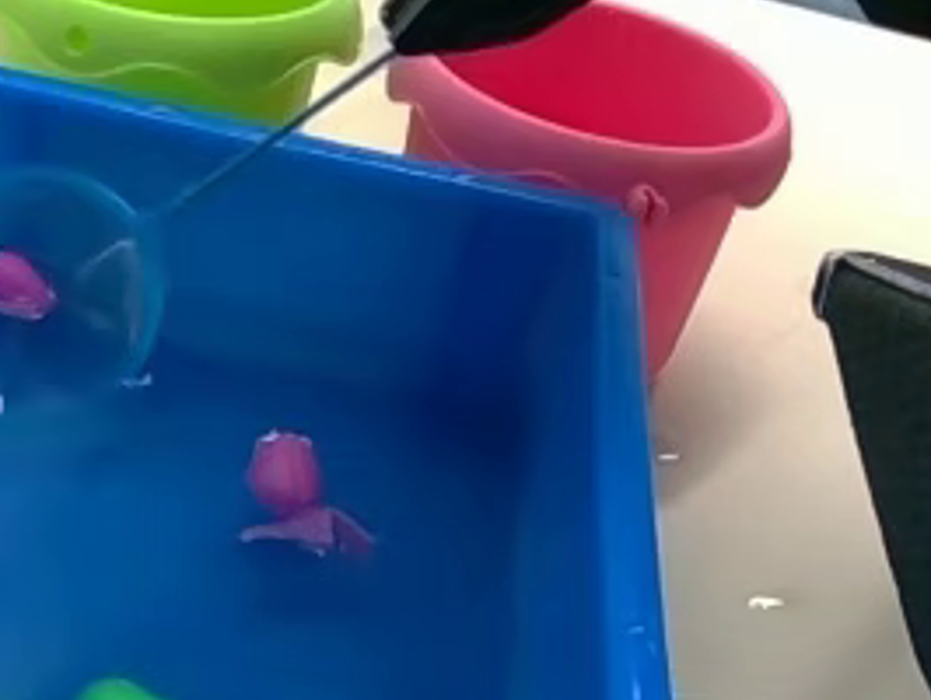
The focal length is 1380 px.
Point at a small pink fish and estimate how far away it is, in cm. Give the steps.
Pixel: (281, 470)
Edges: (307, 546), (313, 445)
Span in pixels = sqrt((313 - 307)^2 + (546 - 445)^2) = 101 px
Physical span ≈ 2.4 cm
Depth = focal length * physical span / span in pixels = 1380 * 2.4 / 101 = 32.8 cm
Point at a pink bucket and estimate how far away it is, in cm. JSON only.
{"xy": [624, 110], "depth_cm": 45.5}
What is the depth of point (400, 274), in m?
0.355
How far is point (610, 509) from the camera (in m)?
0.249
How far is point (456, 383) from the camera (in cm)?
36.2
